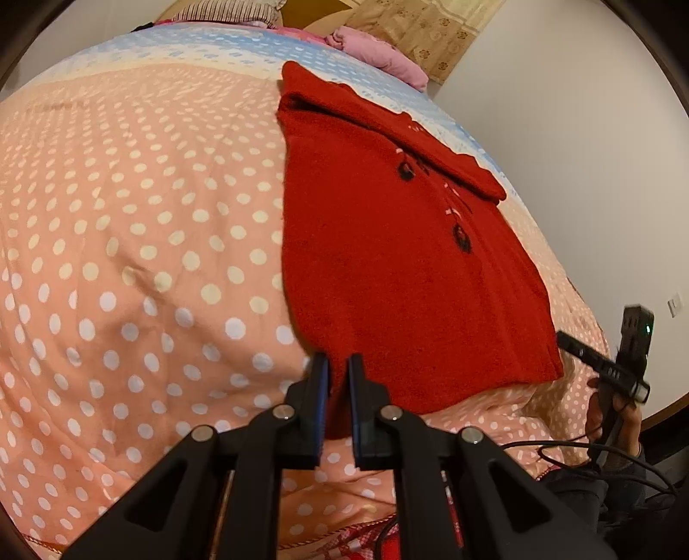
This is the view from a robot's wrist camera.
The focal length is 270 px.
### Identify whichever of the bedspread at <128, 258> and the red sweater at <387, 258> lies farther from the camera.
The red sweater

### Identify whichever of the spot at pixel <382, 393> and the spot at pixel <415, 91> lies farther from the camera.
The spot at pixel <415, 91>

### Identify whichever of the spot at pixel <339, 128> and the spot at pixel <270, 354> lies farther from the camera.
The spot at pixel <339, 128>

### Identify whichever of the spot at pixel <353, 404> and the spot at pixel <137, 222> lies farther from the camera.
The spot at pixel <137, 222>

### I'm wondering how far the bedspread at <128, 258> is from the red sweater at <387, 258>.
15.1 centimeters

